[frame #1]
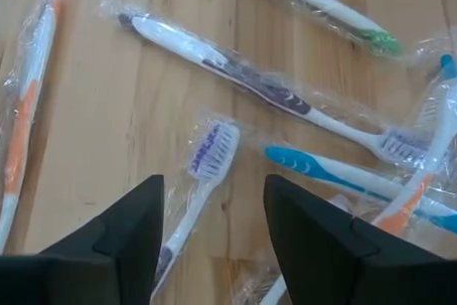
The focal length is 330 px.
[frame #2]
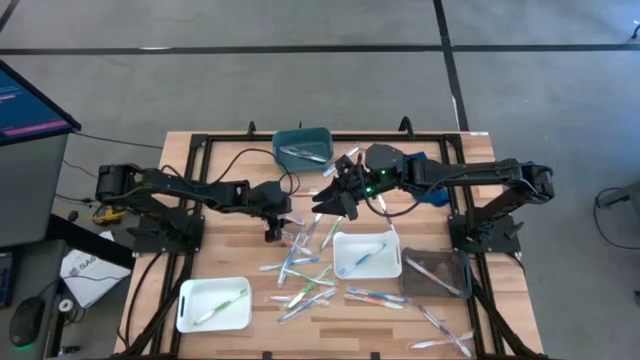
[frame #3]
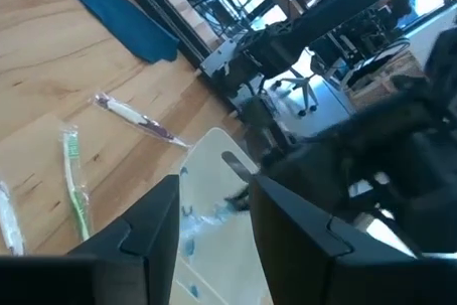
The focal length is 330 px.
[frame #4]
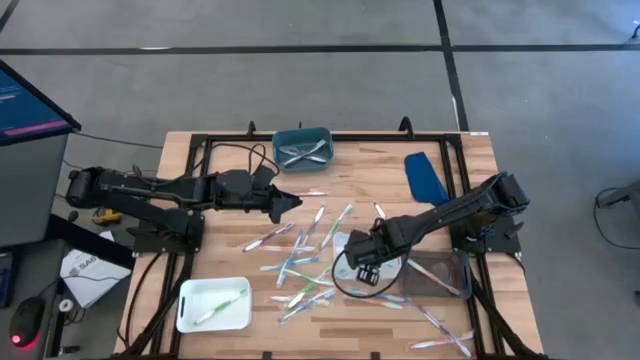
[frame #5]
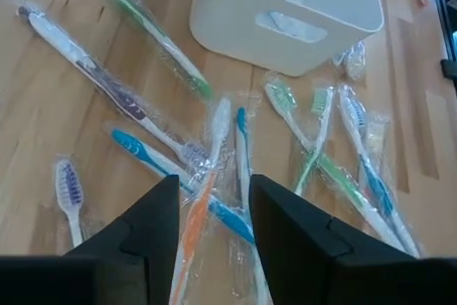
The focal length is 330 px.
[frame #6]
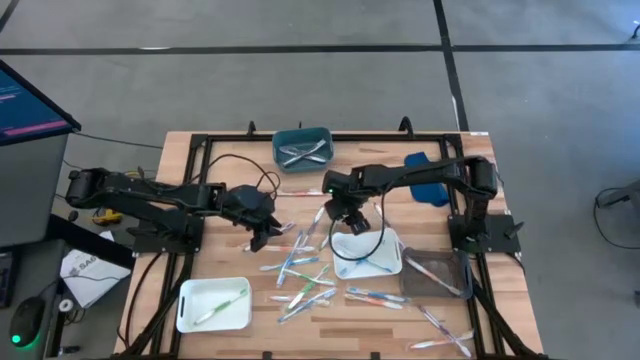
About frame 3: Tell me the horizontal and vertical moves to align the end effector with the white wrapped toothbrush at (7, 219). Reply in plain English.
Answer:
6.6 inches to the left and 4.5 inches down in the gripper frame.
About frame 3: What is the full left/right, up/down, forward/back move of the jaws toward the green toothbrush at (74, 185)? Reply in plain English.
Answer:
5.2 inches to the left, 4.6 inches down and 7.9 inches forward in the hand's frame.
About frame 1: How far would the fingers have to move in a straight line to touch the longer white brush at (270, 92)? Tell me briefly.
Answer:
Roughly 3.2 inches.
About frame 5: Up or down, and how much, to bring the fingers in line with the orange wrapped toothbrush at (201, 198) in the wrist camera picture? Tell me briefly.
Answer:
Should be 2.7 inches down.
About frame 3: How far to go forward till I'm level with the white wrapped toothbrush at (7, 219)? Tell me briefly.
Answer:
5.3 inches ahead.
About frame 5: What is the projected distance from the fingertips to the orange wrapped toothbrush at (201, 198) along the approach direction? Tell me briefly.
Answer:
4.0 inches along the approach axis.
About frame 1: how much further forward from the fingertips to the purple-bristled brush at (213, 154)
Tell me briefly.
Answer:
1.7 inches in the pointing direction.
